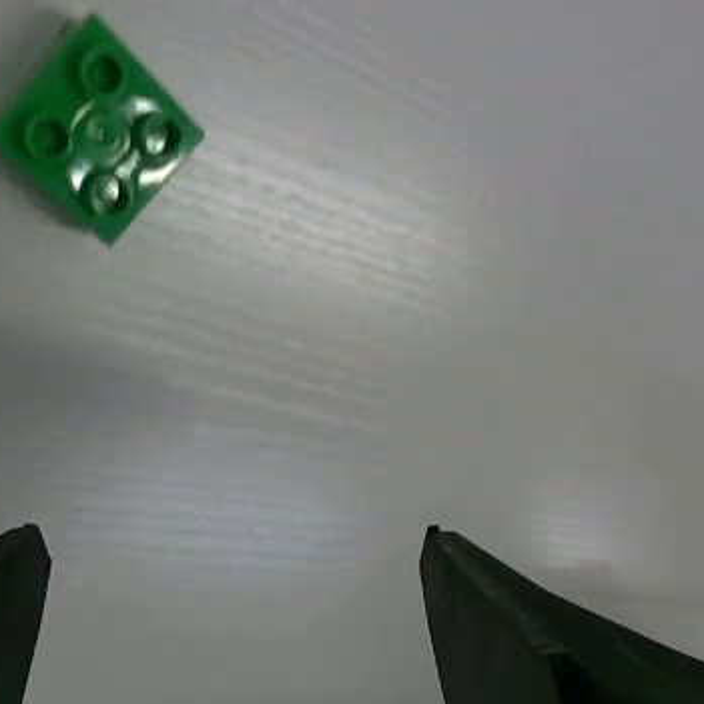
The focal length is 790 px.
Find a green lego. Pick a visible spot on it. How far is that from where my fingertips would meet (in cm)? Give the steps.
Where the fingertips would meet: pixel (230, 546), depth ≈ 14.9 cm
Green lego: pixel (95, 131), depth ≈ 15.4 cm
Forward = object depth − fingertip depth = 15.4 − 14.9 = 0.5 cm
Right of the fingertips ≈ -2.7 cm
Down from the fingertips ≈ -8.1 cm
Distance = √(forward² + right² + down²) = √(0.5² + (-2.7)² + (-8.1)²) = 8.6 cm
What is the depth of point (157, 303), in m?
0.19
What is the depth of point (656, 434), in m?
0.28
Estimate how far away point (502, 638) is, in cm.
10.0
